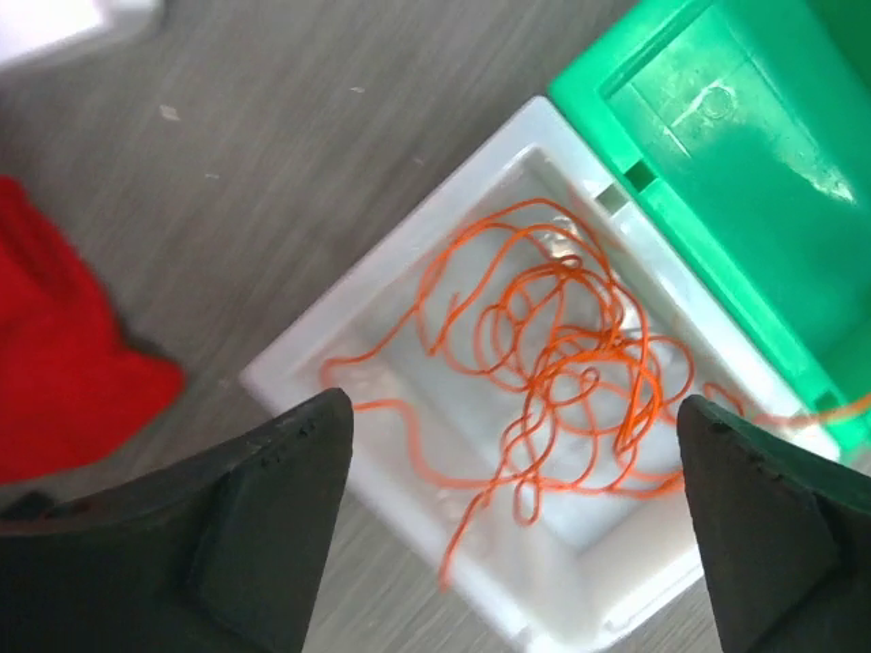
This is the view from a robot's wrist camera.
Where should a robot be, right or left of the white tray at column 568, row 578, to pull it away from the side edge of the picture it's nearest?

Left.

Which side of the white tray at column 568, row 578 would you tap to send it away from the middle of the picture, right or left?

Left.

